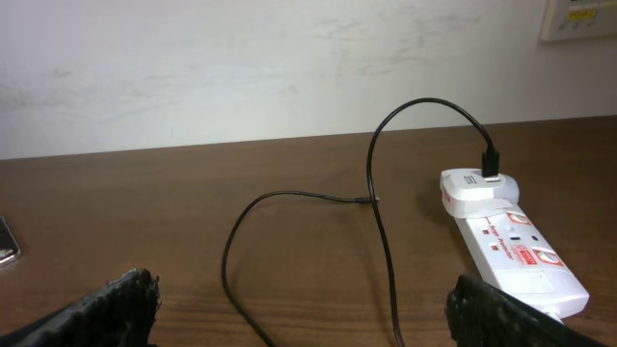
Which one is deeper in the image, point (613, 169) or point (533, 312)?
Answer:
point (613, 169)
Are the camera and point (71, 99) separated by more than 40 cm?
Answer:
yes
Which has more distance from the camera: point (318, 95) or point (460, 245)?
Answer:
point (318, 95)
